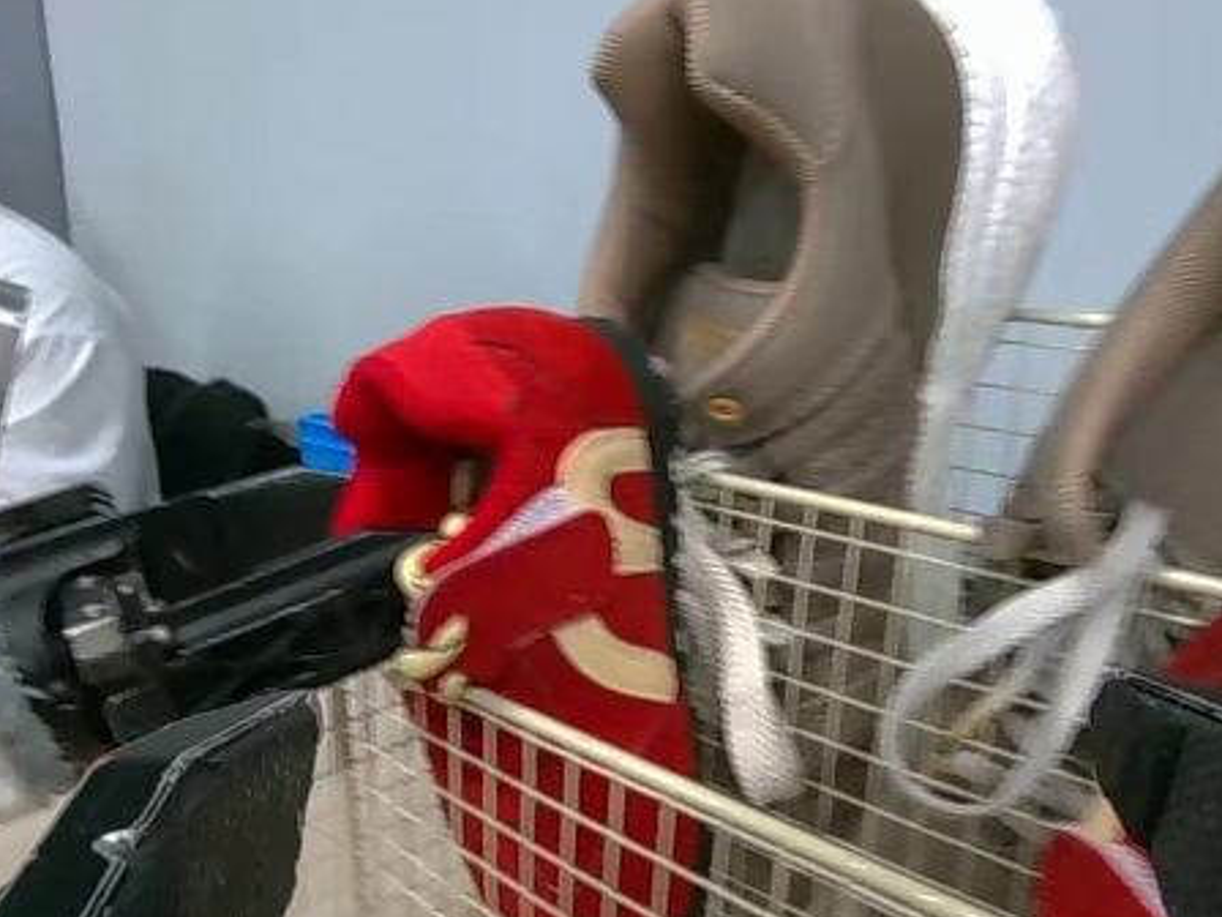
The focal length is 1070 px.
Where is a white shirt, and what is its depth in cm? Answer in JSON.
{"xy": [80, 402], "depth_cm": 85.0}
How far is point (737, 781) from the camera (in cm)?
23.6
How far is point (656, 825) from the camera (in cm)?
22.1
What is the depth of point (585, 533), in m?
0.223
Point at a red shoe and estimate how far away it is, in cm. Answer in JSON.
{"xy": [541, 593], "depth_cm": 22.3}
